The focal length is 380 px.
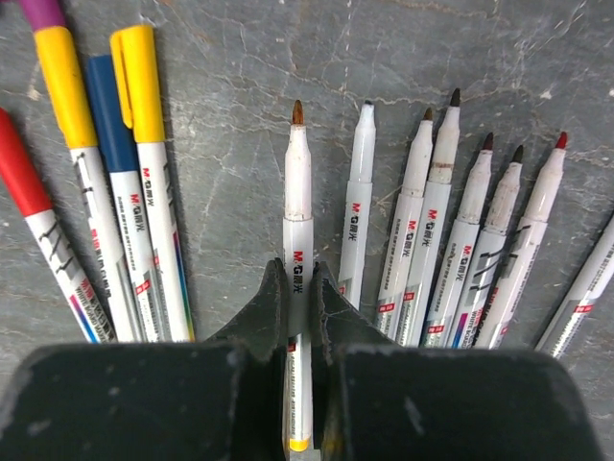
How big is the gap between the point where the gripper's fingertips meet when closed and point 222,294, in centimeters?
4.0

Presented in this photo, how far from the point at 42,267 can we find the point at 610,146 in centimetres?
24.4

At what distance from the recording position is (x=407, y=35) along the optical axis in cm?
14.1

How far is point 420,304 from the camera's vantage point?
156mm

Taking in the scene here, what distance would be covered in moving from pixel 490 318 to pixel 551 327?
0.103 ft

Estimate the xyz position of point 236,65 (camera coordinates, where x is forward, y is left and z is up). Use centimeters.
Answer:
(14.3, 2.7, 6.3)

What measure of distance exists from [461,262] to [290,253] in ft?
0.243

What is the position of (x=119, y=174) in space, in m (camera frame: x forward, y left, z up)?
(0.143, 0.072, 0.022)

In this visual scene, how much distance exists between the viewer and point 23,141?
0.149m

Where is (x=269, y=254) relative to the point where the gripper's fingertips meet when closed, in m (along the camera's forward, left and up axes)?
(0.012, 0.014, 0.007)

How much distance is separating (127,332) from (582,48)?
215mm

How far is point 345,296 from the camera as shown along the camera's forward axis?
15.7cm

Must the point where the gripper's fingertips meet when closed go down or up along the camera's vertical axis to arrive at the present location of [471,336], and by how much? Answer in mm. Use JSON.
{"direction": "down", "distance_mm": 28}

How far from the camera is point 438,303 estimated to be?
0.515 feet

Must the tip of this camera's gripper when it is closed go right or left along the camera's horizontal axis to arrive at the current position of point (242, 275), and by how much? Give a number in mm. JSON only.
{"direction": "left", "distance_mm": 26}

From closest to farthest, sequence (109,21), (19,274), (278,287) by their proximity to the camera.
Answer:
(278,287)
(109,21)
(19,274)

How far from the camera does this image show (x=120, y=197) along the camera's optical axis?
145 mm

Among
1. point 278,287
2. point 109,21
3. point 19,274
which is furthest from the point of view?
point 19,274

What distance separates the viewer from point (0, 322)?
167mm

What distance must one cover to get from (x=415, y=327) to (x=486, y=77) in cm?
10.4

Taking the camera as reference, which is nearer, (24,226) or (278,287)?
(278,287)

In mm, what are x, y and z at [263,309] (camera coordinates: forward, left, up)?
(96, 11, -20)

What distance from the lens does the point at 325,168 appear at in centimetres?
15.2

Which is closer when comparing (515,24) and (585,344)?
(515,24)

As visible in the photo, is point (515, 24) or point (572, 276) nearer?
point (515, 24)

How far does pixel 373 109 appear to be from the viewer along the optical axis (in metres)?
0.142
